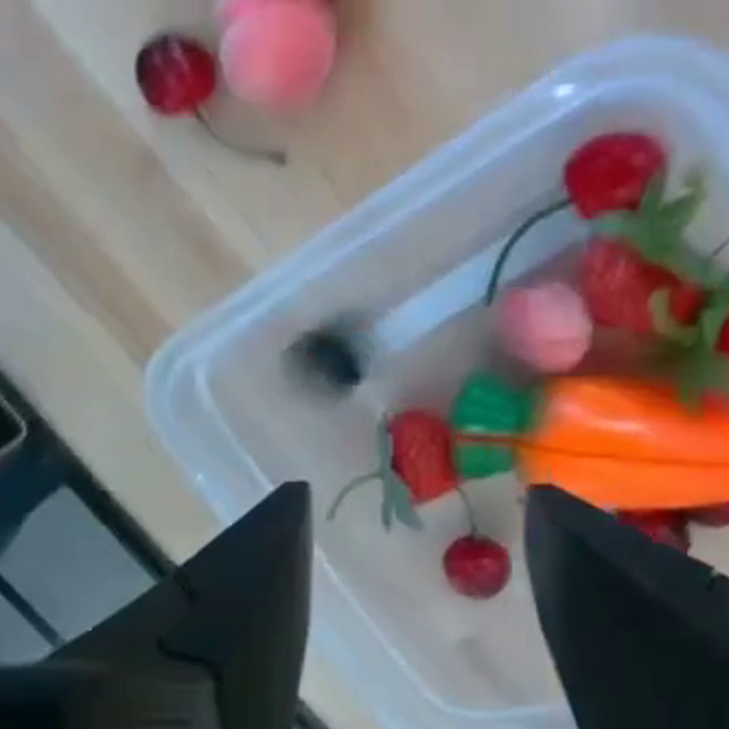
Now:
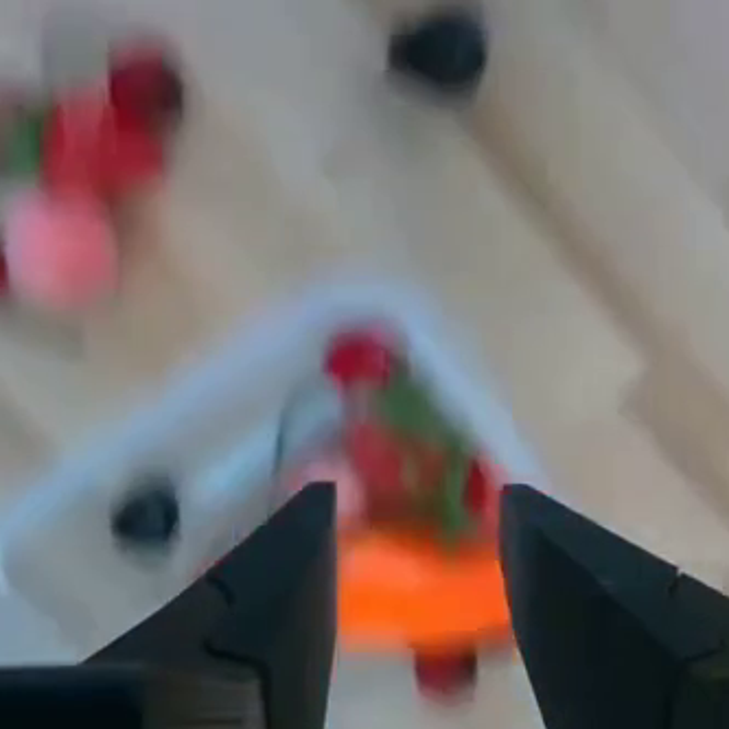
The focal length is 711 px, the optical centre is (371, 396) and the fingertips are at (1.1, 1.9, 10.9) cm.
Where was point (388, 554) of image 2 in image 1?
[608, 406]
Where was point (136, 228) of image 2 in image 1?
[355, 24]
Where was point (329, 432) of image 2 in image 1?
[559, 257]
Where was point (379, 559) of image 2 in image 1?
[597, 410]
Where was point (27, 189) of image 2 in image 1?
out of view
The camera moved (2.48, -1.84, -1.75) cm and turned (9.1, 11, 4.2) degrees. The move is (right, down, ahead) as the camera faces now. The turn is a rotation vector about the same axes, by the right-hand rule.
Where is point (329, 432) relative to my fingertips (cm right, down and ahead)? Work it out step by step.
Same point in image 1: (559, 257)
Lens distortion: small
Corrected for the turn = (559, 257) rotated by (-9.1, -11, -4.2) degrees = (410, 366)
Parallax in x = 410 - 329 = 81 px
Pixels from centre = 410 - 371 = 39 px
Depth = (focal length × move right - pixels from centre × move ahead) / parallax = (711 × 2.48 - 39 × (-1.75)) / 81 = (1763.28 - (-68.25)) / 81 = 1831.53 / 81 = 22.6 cm
Right of the camera = (x - centre x) × depth / focal length = (329 - 371) × 22.6 / 711 = -1.3 cm
Down from the camera = (y - centre y) × depth / focal length = (432 - 396) × 22.6 / 711 = 1.1 cm
From the fingertips = (right, down, depth) - fingertips = (-1.3, 1.1, 22.6) - (1.1, 1.9, 10.9) = (-2.4, -0.8, 11.7) cm
Would closing now pinch that exact spot? no
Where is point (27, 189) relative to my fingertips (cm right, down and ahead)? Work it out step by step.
Same point in image 1: out of view, so can't triangulate
Depth ≈ 21.5 cm
Right of the camera = (x - centre x) × depth / focal length = (27 - 371) × 21.5 / 711 = -10.4 cm
Down from the camera = (y - centre y) × depth / focal length = (189 - 396) × 21.5 / 711 = -6.3 cm
From the fingertips = (right, down, depth) - fingertips = (-10.4, -6.3, 21.5) - (1.1, 1.9, 10.9) = (-11.5, -8.2, 10.6) cm
Would closing now pinch that exact spot? no
